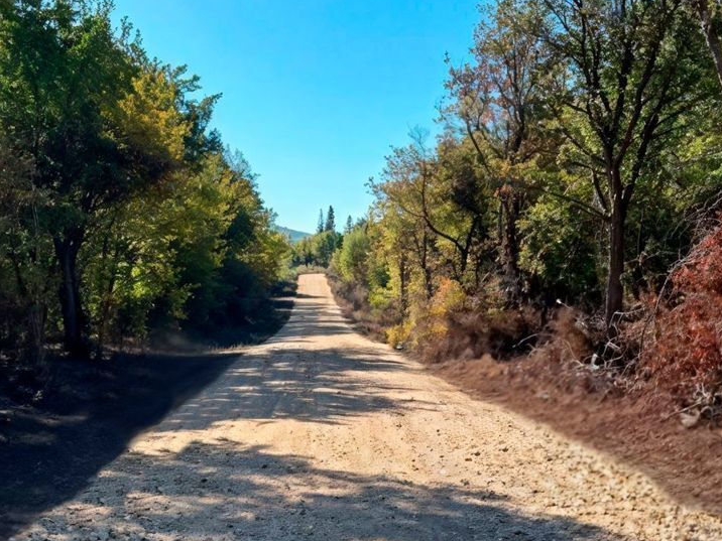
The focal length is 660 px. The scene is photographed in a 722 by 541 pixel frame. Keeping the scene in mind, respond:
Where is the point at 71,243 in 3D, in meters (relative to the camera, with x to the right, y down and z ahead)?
(-8.04, -0.77, 17.94)

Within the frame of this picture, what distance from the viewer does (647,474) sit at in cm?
808

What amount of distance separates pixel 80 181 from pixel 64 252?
2.28m

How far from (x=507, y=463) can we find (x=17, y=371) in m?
11.1

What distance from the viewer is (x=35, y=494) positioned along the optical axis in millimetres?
7561

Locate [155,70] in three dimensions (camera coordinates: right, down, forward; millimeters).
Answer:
(-8005, -7819, 24952)

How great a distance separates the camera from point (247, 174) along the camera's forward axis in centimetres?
4969

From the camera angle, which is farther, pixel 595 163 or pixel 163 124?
pixel 163 124

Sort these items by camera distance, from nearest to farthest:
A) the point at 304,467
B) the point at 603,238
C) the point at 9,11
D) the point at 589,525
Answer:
the point at 589,525 → the point at 304,467 → the point at 9,11 → the point at 603,238

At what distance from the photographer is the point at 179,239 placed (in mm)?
25956

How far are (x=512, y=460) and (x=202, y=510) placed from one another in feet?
13.9

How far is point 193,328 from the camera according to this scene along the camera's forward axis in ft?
108

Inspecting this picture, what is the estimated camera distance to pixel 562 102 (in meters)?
14.3

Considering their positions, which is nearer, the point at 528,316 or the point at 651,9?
the point at 651,9

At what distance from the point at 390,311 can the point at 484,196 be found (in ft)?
58.5

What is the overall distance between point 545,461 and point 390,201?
21193 millimetres

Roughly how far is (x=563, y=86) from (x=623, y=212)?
122 inches

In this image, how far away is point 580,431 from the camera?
34.2ft

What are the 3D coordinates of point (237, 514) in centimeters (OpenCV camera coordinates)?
(-127, 248, 683)

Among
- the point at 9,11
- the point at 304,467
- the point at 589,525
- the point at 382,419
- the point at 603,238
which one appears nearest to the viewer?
the point at 589,525

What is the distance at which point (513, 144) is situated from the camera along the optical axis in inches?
822

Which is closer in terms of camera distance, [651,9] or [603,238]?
[651,9]

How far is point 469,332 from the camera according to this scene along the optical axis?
788 inches
